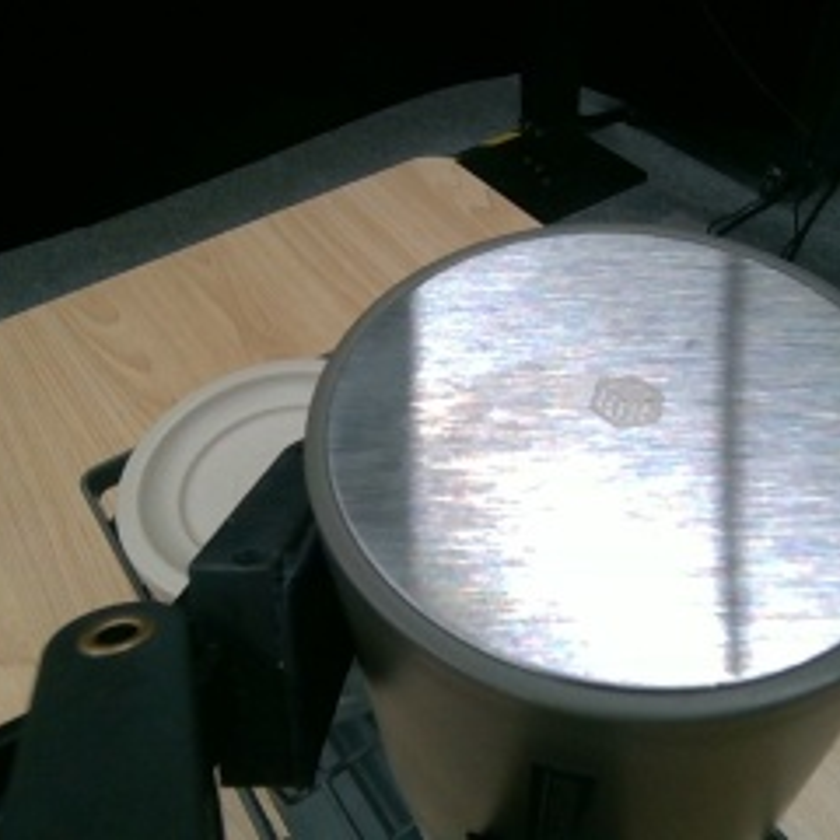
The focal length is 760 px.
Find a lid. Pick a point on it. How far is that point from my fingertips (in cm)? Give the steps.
Where the fingertips would meet: at (579, 478), depth ≈ 11.2 cm
Lid: at (215, 442), depth ≈ 20.2 cm
Forward = object depth - fingertip depth = 20.2 - 11.2 = 9.0 cm
Right of the fingertips ≈ -9.0 cm
Down from the fingertips ≈ -0.3 cm
Straight-line distance = sqrt(forward^2 + right^2 + down^2) = sqrt(9.0^2 + (-9.0)^2 + (-0.3)^2) = 12.7 cm
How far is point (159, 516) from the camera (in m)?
0.183
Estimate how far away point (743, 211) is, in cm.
152.7
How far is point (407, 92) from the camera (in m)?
1.567
